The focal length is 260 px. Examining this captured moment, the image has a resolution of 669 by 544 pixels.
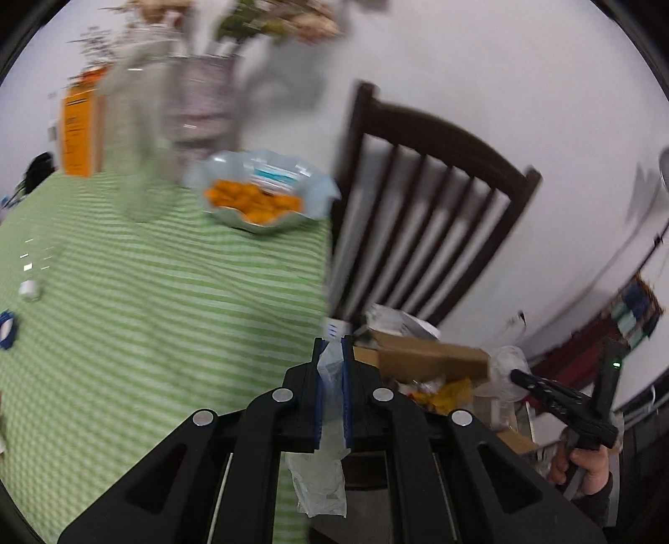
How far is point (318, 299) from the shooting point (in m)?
0.297

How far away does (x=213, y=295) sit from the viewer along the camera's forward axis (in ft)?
0.858

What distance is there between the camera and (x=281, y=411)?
0.069 meters

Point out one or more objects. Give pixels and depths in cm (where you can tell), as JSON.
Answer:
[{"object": "cardboard box", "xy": [431, 360], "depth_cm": 44.0}, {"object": "green striped tablecloth", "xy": [167, 301], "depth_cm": 23.9}, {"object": "clear plastic wrapper", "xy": [330, 377]}, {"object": "orange carton", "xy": [80, 134]}, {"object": "clear bottle", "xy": [138, 138]}]

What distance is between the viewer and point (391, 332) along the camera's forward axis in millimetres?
652

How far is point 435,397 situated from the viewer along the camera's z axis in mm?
463

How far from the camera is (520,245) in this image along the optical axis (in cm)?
62.9

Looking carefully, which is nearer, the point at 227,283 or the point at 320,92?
the point at 227,283

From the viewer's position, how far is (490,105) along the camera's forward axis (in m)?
0.367

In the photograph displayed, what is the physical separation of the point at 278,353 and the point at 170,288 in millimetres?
144

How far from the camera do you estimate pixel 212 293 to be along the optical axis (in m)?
0.262

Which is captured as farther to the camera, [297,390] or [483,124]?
[483,124]

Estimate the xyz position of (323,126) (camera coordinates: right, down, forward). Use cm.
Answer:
(-1.5, -31.2, 45.1)

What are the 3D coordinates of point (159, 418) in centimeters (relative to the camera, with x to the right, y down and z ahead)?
(-14.7, 11.8, 16.2)

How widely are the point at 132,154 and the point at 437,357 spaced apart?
60.9cm

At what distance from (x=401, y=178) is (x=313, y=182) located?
6.13 inches

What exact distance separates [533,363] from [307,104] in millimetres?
1300

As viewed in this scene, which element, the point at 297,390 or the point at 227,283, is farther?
the point at 227,283
